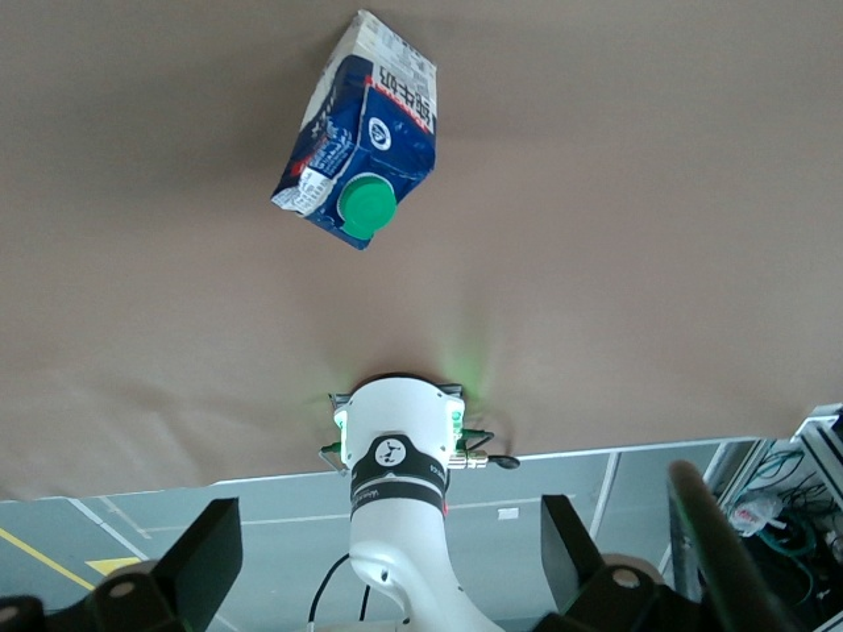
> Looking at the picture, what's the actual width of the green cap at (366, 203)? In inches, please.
1.4 inches
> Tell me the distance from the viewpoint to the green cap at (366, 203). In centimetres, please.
28.6 centimetres
